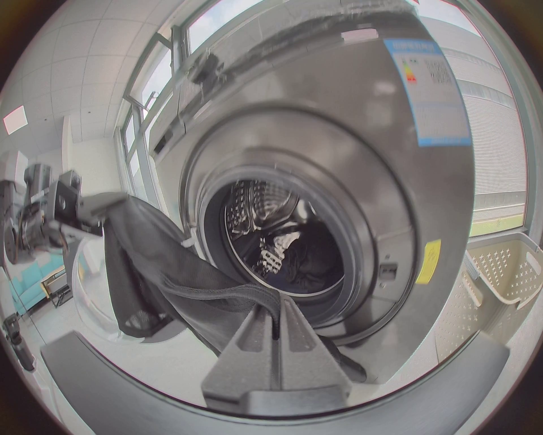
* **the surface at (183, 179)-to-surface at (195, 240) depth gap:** 6 cm
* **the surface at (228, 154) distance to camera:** 21 cm
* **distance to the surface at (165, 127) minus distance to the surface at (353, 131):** 12 cm
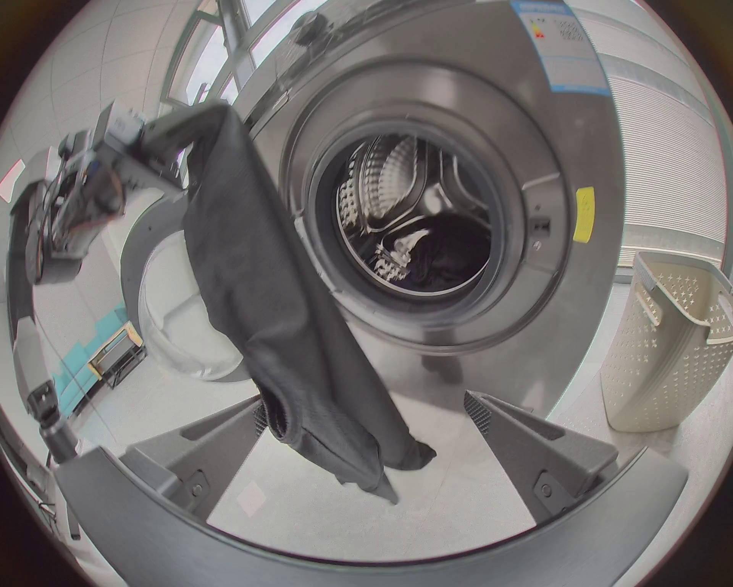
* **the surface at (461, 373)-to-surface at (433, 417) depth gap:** 11 cm
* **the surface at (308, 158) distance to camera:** 27 cm
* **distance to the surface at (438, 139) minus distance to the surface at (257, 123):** -9 cm
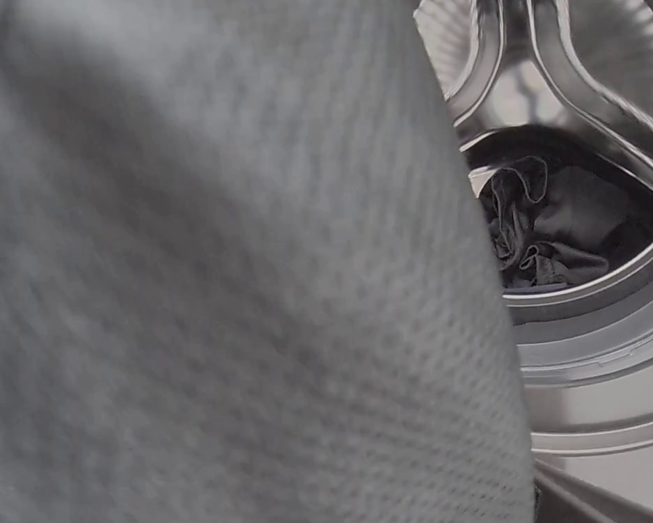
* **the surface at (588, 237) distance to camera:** 26 cm
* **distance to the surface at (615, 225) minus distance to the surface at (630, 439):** 8 cm
